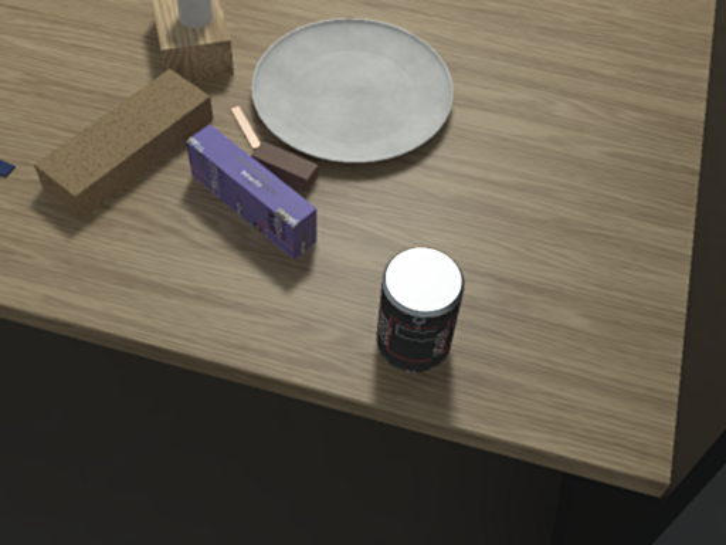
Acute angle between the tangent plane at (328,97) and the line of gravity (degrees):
90
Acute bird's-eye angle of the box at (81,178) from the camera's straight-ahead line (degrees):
37
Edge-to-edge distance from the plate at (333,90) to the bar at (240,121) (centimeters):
1.8
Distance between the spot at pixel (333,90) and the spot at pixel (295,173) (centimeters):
15.3
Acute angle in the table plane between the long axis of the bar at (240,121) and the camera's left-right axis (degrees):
64
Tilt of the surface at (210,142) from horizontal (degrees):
0
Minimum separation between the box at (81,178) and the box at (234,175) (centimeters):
4.2
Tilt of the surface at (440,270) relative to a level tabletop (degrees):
0
